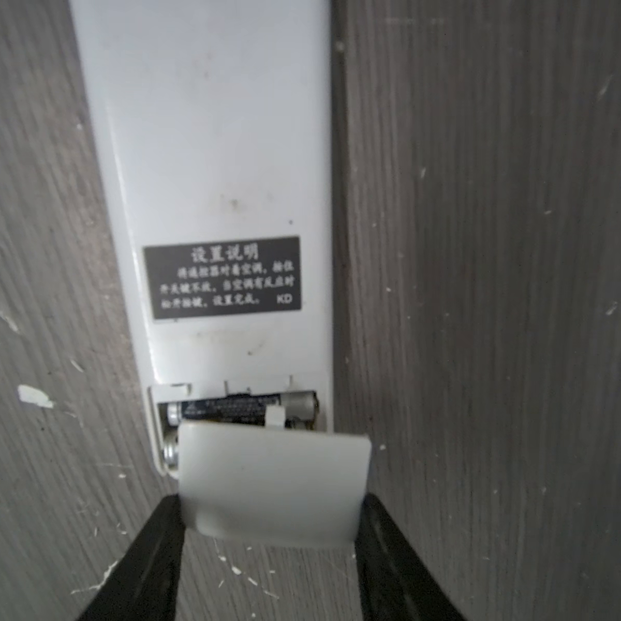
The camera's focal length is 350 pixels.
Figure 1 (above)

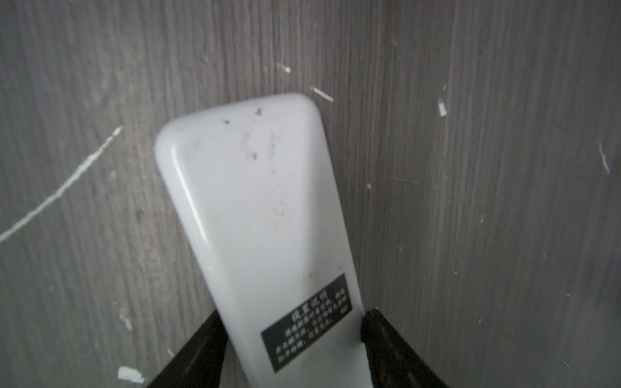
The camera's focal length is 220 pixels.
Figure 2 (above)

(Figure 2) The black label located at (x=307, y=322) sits 76 mm from the camera.
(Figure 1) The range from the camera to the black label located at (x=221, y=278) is 84 mm.
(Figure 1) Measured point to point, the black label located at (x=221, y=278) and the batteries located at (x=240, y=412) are 35 mm apart.
